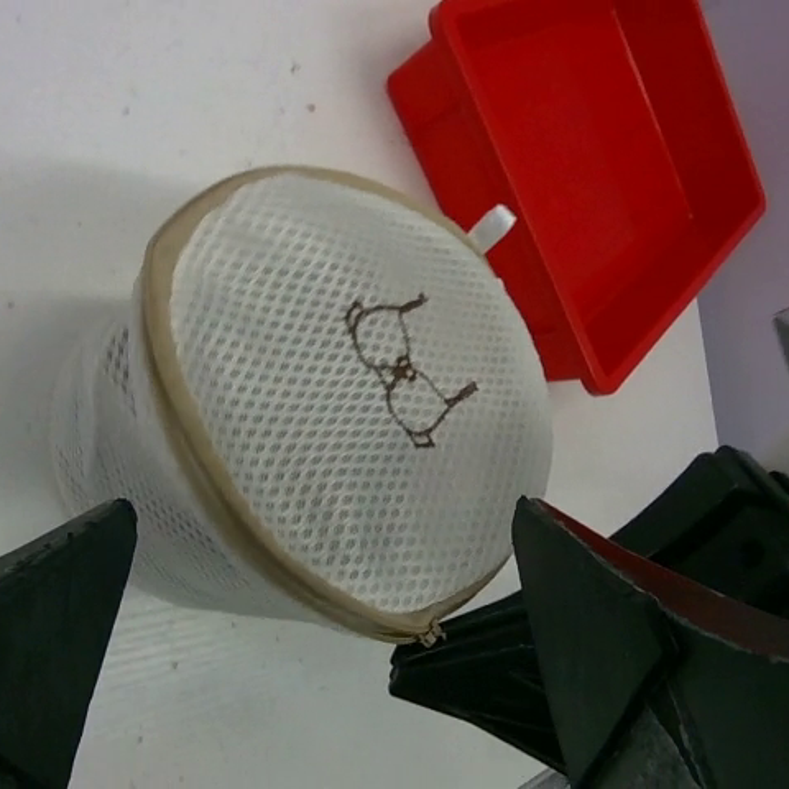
[INFO] depth to the laundry bag at (341, 395): 7.9 inches
